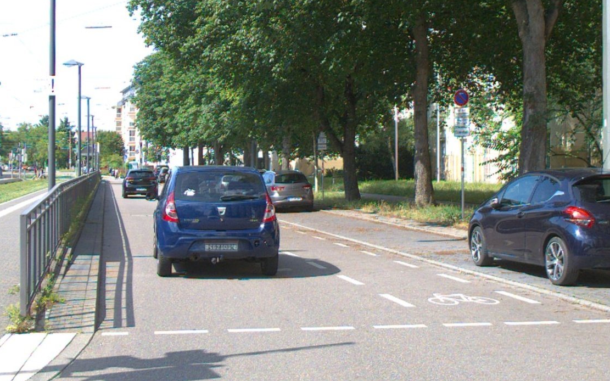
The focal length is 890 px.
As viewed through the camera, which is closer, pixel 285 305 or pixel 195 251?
pixel 285 305

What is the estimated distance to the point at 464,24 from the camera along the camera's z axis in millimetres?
29215

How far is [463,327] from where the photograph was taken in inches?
331

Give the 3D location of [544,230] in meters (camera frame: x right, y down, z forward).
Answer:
(3.22, 0.51, 11.98)

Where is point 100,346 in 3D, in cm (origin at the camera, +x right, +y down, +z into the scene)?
(-168, 122, 731)

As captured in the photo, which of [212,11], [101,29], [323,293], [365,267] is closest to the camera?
[323,293]

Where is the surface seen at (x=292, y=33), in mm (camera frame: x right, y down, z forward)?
(-392, -4704, 27811)

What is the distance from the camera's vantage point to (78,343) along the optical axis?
750cm

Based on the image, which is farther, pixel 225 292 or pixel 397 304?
pixel 225 292

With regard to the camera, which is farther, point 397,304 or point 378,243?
point 378,243

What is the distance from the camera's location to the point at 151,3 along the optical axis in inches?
1249

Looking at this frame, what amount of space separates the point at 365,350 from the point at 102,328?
2.50 m

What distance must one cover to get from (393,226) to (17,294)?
14393mm

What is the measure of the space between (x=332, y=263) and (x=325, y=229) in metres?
8.34

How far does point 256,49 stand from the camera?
29.8 metres

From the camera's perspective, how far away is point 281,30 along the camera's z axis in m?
27.4

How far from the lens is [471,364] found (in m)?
6.82

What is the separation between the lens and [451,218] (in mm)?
23624

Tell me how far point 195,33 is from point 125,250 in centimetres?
1847

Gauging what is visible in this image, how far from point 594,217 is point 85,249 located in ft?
26.8

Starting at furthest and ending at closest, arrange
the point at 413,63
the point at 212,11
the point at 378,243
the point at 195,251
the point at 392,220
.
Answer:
the point at 212,11 → the point at 413,63 → the point at 392,220 → the point at 378,243 → the point at 195,251

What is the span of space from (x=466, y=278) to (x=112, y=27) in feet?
116

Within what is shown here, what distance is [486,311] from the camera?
9.27 metres
